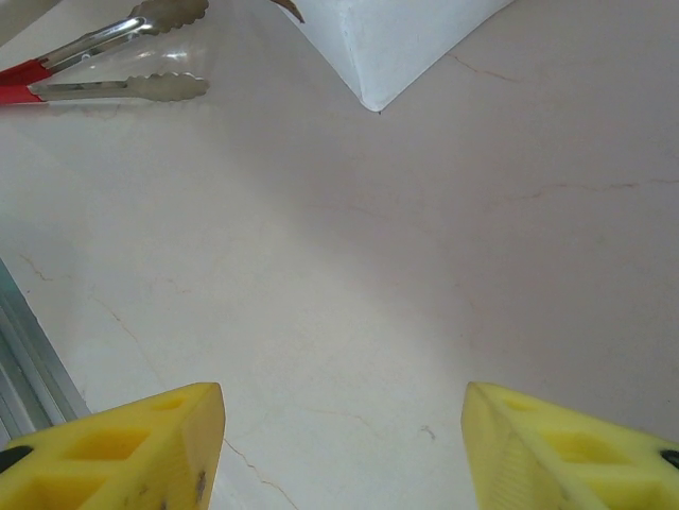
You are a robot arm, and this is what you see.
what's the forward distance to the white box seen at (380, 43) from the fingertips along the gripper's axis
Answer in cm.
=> 25.0 centimetres.
